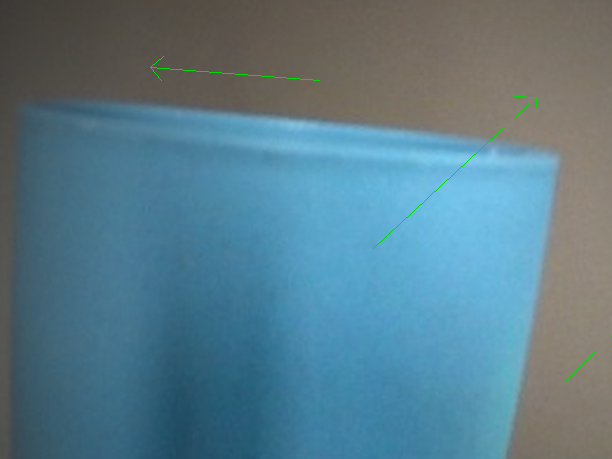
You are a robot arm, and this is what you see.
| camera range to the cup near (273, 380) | 11 centimetres. |
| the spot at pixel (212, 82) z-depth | 42 centimetres. |
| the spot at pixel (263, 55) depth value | 42 centimetres. |
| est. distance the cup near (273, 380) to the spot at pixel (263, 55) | 33 centimetres. |
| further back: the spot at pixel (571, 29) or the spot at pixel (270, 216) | The spot at pixel (571, 29). |
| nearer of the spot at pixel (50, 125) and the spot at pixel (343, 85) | The spot at pixel (50, 125). |
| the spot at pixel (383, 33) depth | 43 centimetres. |
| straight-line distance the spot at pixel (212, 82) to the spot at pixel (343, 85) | 6 centimetres. |
